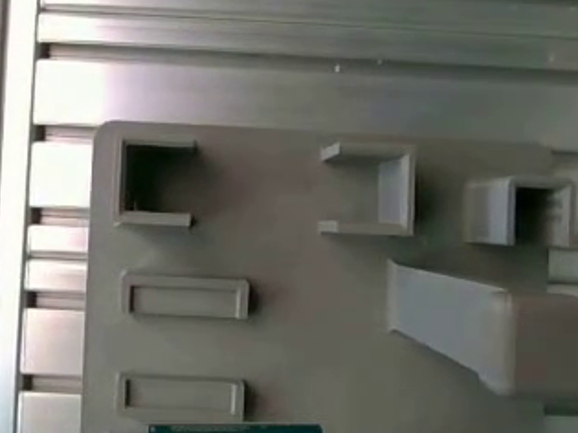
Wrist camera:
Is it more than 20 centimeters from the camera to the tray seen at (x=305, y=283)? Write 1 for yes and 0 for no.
1
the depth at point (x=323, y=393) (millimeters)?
348 millimeters
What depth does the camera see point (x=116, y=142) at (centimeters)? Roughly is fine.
30 centimeters
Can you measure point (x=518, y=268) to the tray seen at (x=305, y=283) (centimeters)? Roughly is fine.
10 centimeters
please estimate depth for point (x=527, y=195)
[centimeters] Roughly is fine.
34 centimeters
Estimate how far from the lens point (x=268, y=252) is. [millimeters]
344 millimeters
